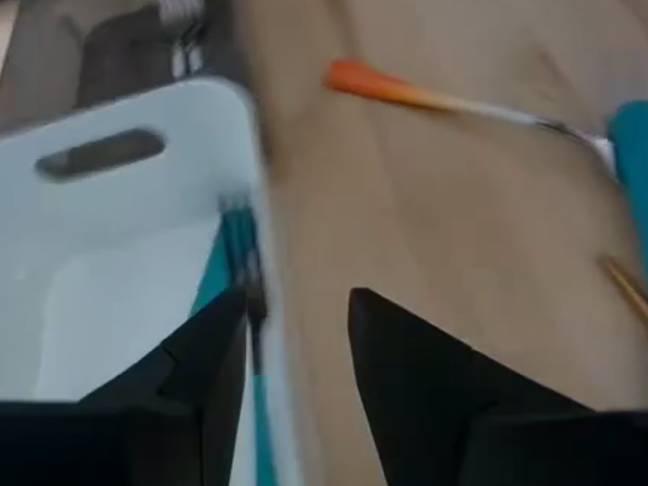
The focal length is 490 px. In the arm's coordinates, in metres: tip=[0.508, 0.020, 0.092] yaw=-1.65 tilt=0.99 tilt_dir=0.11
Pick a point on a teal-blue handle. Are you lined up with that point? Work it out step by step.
Teal-blue handle: pixel (641, 122)
Where the gripper would land if lowered straight down: (359, 412)
Offset right in the image ≈ 0.131 m
Offset up in the image ≈ 0.105 m
Image right, in the arm's axes = (cos(yaw), sin(yaw)) = (cos(-1.65), sin(-1.65)) = (-0.079, -0.997)
Image up, in the arm's axes = (-sin(yaw), cos(yaw)) = (0.997, -0.079)
Move = offset right × image right + offset up × image up = 0.131 × (-0.079, -0.997) + 0.105 × (0.997, -0.079) = (0.094, -0.139) m
New position = tip + move = (0.508, 0.020) + (0.094, -0.139) = (0.602, -0.119) m
Length of the move = √(0.094² + (-0.139)²) = 0.168 m
Lined up (within 0.02 m)? 0.168 ≥ 0.02, so no
